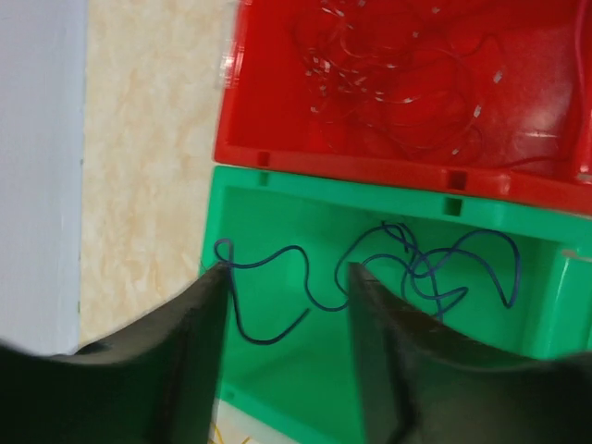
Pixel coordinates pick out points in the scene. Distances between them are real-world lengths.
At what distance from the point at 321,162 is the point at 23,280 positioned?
38.1 cm

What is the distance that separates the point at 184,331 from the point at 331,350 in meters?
0.186

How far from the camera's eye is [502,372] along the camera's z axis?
39 millimetres

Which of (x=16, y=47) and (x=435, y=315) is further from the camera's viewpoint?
(x=16, y=47)

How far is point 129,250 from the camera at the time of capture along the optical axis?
37.6 centimetres

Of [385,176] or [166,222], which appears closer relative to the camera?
[385,176]

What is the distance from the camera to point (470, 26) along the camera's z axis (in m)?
0.214

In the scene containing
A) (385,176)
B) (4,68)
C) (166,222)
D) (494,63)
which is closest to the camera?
(385,176)

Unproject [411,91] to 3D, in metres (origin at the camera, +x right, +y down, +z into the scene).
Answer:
(0.067, -0.076, 0.232)

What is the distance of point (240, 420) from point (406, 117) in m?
0.189

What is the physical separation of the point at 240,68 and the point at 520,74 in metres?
0.143

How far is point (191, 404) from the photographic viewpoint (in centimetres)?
7.5

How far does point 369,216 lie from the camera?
24.5 centimetres

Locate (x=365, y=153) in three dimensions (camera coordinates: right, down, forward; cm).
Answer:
(4.2, -4.2, 24.5)

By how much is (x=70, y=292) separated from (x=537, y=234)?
44.4 cm

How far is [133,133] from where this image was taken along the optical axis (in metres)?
0.375

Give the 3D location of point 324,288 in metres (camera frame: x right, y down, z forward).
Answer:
(0.018, 0.043, 0.261)

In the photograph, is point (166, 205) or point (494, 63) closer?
point (494, 63)

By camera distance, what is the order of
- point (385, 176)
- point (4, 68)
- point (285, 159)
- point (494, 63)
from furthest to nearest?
point (4, 68) > point (494, 63) > point (285, 159) > point (385, 176)

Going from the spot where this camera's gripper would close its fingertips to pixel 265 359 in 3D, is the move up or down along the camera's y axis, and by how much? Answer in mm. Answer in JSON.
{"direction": "down", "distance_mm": 62}

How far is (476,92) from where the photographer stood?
21.4cm

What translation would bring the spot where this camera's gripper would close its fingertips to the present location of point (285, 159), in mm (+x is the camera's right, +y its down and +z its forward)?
(-2, -48, 37)

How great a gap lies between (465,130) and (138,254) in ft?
0.965

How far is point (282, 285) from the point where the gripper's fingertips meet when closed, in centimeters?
12.3

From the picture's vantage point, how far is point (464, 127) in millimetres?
217

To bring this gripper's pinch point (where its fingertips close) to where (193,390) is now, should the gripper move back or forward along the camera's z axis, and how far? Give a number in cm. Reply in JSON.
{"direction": "back", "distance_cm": 7.2}

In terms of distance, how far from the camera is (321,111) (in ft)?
0.841
